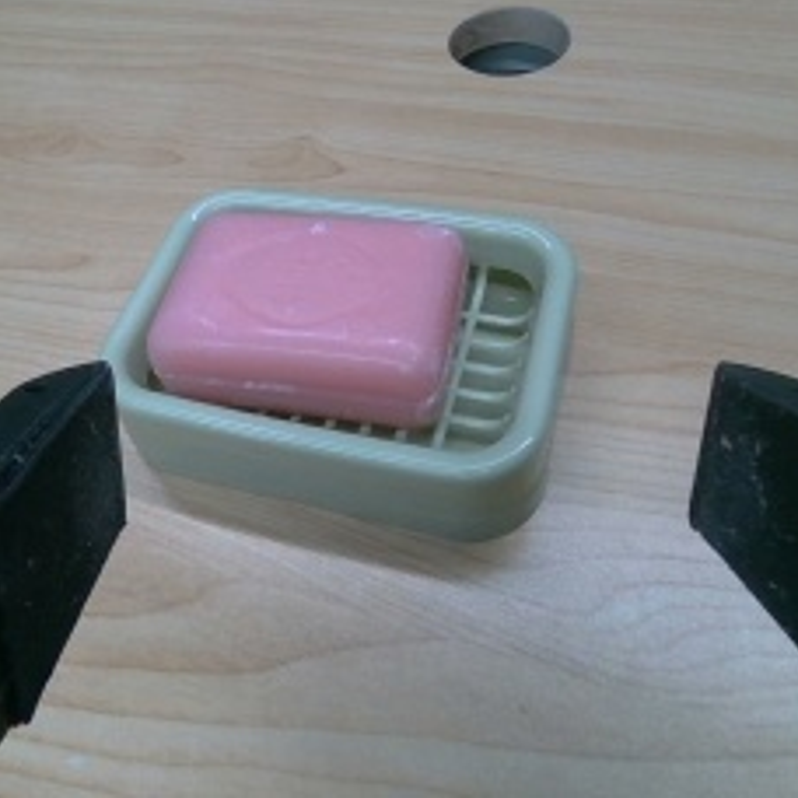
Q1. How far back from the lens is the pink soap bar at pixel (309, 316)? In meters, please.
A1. I'd say 0.190 meters.

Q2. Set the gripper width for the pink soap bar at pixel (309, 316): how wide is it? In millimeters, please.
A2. Best guess: 76 millimeters.

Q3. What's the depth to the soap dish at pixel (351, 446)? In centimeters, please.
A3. Around 18.2 centimeters.

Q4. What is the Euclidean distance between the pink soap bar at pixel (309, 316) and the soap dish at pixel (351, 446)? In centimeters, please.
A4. Approximately 3.4 centimeters.

